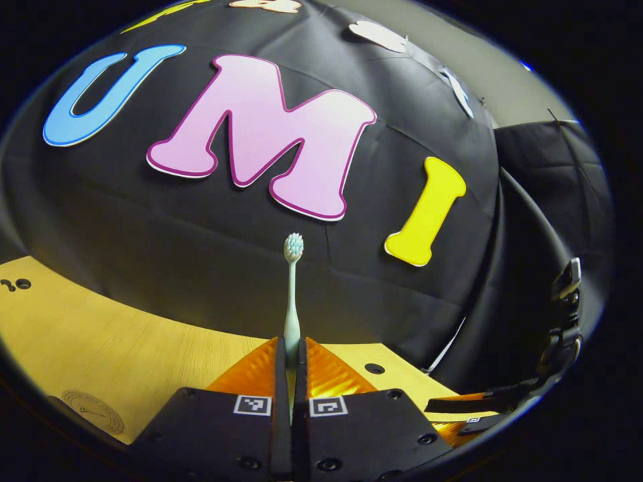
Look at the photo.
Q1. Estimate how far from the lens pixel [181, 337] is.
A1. Pixel [181, 337] has a depth from the camera of 296mm.

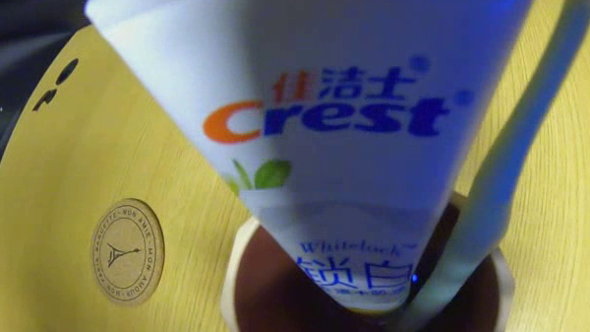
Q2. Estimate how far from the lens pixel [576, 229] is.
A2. Pixel [576, 229] has a depth from the camera of 128mm.

